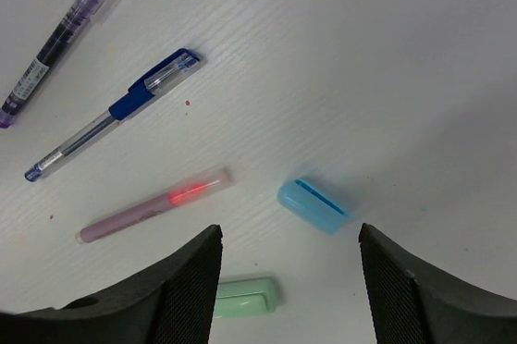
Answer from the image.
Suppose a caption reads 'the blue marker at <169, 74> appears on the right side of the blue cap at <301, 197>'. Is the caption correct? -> No.
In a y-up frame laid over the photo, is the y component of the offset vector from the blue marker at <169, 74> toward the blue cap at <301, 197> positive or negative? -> Negative.
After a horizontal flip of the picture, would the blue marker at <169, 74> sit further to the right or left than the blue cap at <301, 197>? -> Right.
